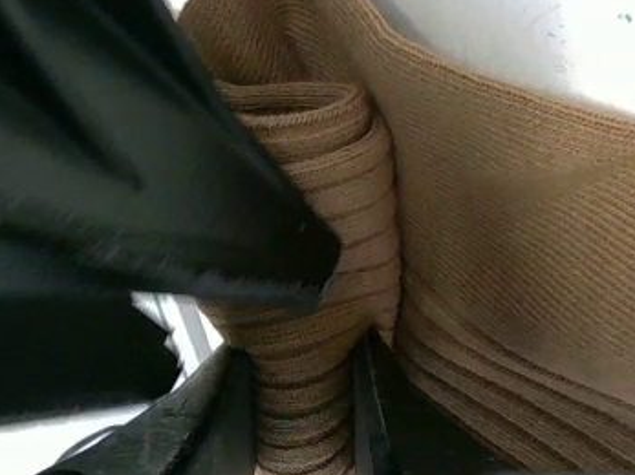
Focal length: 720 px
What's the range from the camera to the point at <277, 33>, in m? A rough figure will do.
Depth: 0.13 meters.
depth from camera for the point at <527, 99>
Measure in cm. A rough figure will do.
The depth is 10 centimeters.
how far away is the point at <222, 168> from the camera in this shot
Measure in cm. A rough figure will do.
9 centimeters, roughly.
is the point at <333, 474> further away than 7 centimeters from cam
Yes.
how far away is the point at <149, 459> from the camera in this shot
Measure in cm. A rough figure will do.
8 centimeters.
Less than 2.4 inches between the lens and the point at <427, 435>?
No.
